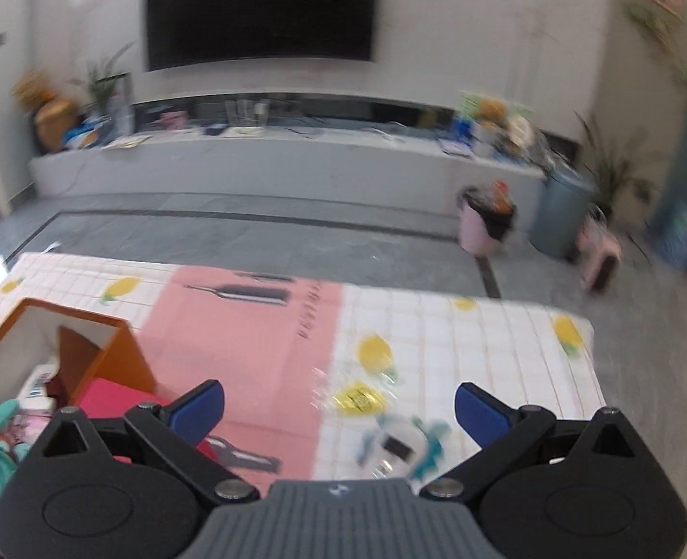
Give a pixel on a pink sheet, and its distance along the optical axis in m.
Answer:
(250, 340), 0.467 m

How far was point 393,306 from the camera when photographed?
532mm

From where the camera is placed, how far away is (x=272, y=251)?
1.332 meters

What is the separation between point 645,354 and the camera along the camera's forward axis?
1.000m

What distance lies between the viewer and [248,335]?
47.2 centimetres

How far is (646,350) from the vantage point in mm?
1014

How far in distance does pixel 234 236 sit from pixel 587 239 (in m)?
1.590

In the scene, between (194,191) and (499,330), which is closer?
(499,330)

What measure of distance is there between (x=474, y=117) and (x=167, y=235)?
149.7 centimetres

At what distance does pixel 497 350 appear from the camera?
0.477 m

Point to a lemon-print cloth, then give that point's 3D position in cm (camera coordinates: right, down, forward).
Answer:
(490, 340), at (21.6, 8.7, 49.3)

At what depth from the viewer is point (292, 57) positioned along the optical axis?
1.403 m

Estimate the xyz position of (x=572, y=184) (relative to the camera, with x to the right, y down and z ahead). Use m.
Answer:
(0.955, -0.410, 1.253)

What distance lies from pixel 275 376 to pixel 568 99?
1879mm

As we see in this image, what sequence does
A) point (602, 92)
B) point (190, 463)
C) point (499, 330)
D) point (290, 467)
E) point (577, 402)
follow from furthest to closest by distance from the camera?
point (602, 92) → point (499, 330) → point (577, 402) → point (290, 467) → point (190, 463)

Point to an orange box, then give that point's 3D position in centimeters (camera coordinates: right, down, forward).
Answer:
(121, 354), at (-23.2, 7.6, 31.9)

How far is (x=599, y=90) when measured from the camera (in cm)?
131.8

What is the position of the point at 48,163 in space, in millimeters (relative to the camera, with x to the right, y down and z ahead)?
(-1861, -768, 1616)

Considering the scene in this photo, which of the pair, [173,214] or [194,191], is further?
[194,191]

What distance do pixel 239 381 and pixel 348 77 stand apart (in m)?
1.562
